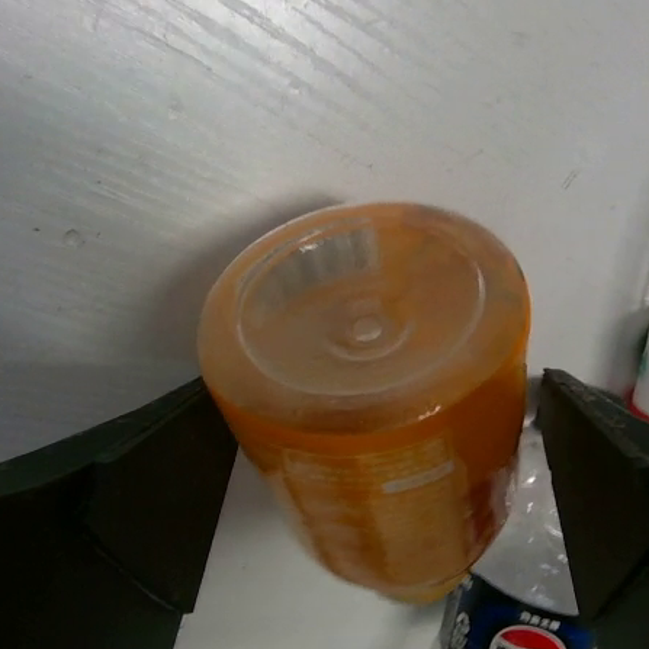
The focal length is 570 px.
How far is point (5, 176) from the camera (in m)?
0.109
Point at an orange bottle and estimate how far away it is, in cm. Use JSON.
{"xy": [365, 331], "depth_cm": 11.0}
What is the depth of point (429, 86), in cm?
14.6
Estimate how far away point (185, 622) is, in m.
0.173
